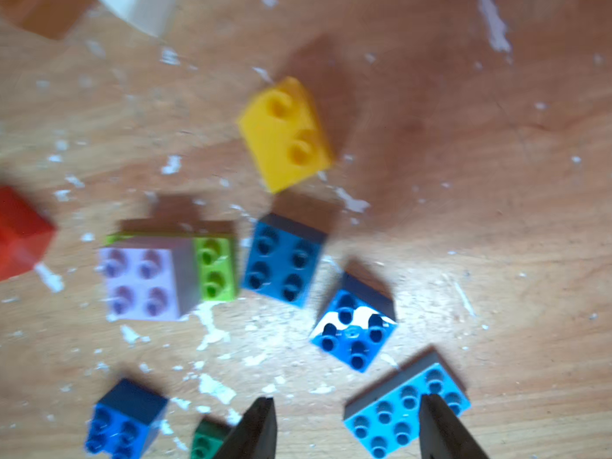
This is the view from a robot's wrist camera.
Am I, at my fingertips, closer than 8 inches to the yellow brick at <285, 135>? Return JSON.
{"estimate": true}

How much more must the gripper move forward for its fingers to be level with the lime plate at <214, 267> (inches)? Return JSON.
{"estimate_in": 2.5}

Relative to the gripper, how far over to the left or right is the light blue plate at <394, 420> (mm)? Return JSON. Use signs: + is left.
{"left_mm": -25}

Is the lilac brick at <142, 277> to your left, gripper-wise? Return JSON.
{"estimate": true}

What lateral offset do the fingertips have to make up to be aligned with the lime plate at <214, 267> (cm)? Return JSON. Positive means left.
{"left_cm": 6.8}

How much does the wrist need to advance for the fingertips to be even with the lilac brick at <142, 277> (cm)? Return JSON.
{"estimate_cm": 4.3}

